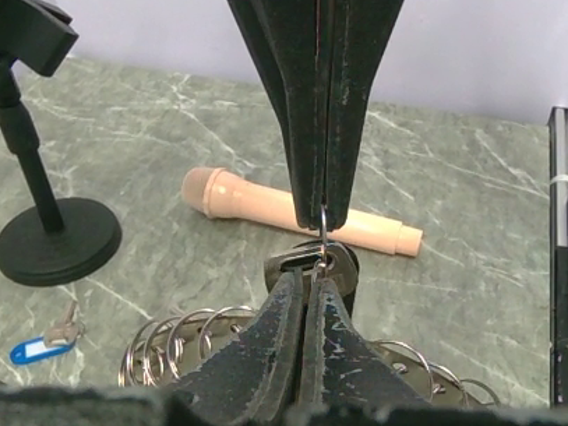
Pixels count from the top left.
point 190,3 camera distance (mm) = 831
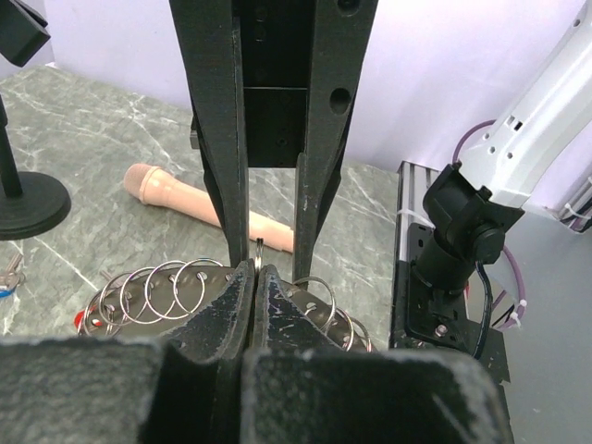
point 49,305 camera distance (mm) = 367
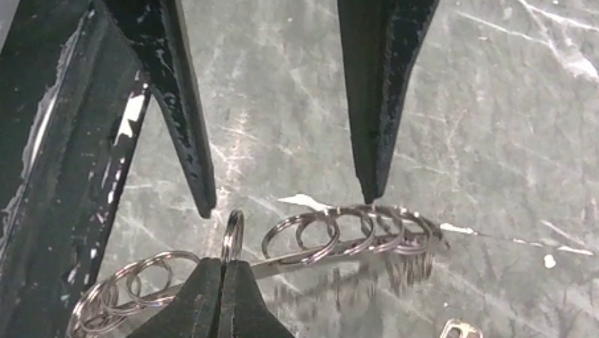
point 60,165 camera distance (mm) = 368
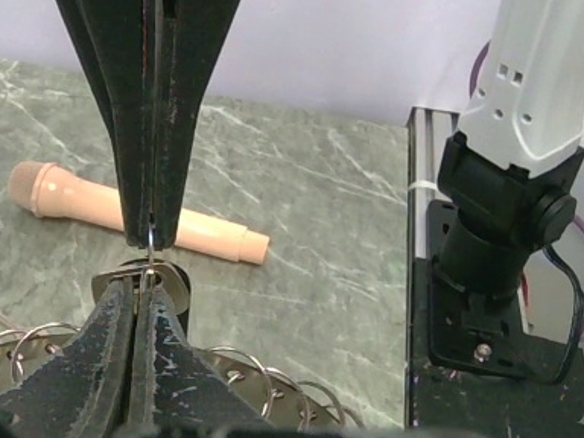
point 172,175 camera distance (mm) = 146
